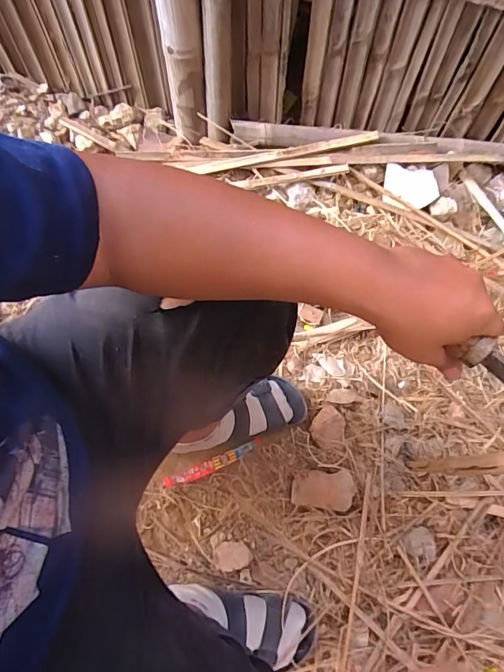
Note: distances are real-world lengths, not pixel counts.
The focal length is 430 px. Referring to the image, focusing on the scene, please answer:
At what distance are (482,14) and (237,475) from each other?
89.3 cm

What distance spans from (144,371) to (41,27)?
0.819 m

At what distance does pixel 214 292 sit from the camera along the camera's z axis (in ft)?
1.139

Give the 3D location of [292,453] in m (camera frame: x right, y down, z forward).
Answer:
(0.072, 0.209, 0.770)

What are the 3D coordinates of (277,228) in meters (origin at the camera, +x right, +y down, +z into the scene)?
(0.019, -0.078, 0.314)

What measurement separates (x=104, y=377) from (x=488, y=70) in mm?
896

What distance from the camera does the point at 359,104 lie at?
2.963ft

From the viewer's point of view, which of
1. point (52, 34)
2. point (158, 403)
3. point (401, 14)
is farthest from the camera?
point (52, 34)

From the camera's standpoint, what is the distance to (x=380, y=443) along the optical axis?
0.769 meters

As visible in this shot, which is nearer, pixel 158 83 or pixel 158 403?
pixel 158 403

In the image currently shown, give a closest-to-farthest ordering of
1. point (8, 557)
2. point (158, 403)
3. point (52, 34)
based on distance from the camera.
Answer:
point (8, 557), point (158, 403), point (52, 34)

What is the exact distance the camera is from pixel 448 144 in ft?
3.019

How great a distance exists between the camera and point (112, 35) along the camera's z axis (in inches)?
32.88

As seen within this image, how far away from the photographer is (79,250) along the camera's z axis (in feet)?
0.997

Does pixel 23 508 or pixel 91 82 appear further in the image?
pixel 91 82

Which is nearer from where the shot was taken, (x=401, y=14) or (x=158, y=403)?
(x=158, y=403)

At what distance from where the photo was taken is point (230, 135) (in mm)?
897

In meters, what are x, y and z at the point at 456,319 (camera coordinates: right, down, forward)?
(0.156, -0.012, 0.331)

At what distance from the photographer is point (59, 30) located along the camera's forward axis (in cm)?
84.4

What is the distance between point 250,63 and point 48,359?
729 mm

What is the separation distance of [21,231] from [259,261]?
0.512 feet

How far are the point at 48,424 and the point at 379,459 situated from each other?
0.584 metres

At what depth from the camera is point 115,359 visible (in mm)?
422
